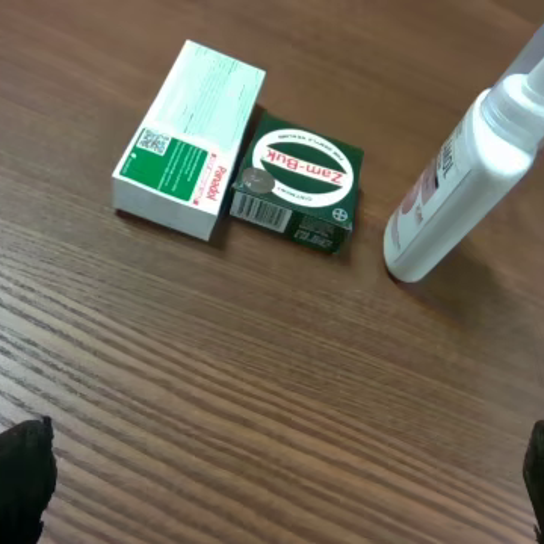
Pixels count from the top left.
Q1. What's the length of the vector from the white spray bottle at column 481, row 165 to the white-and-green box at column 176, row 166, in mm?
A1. Around 138 mm.

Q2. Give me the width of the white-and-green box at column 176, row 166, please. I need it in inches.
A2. Around 2.0 in.

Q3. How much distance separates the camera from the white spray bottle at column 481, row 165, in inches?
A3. Around 7.9 in.

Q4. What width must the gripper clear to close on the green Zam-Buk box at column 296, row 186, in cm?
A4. Around 6.4 cm.

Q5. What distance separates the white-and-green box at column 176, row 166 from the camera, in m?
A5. Around 0.236 m.

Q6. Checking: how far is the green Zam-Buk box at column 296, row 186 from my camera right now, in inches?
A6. Around 10.0 in.

